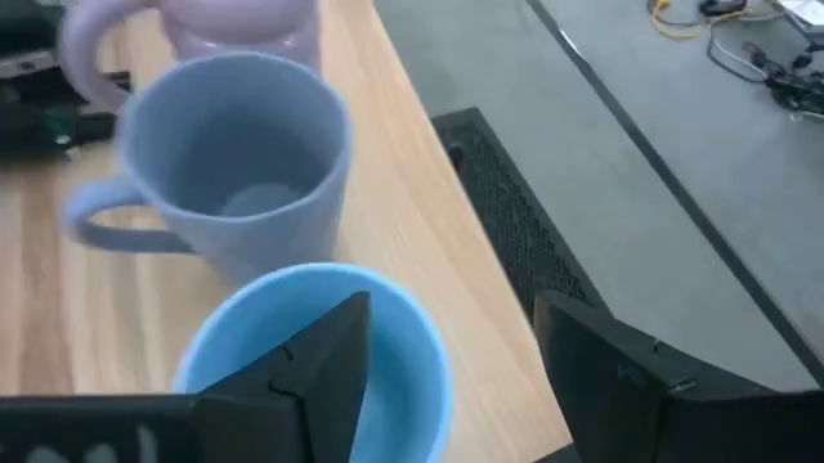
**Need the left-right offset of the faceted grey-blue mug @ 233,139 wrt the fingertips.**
10 centimeters to the left, approximately.

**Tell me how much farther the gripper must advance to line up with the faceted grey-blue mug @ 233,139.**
It's 12 centimeters.

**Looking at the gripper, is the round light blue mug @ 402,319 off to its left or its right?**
Left!

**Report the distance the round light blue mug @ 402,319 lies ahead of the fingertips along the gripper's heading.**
It's 4 centimeters.

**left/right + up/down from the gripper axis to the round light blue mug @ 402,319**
Go 1 centimeter to the left and 3 centimeters down.

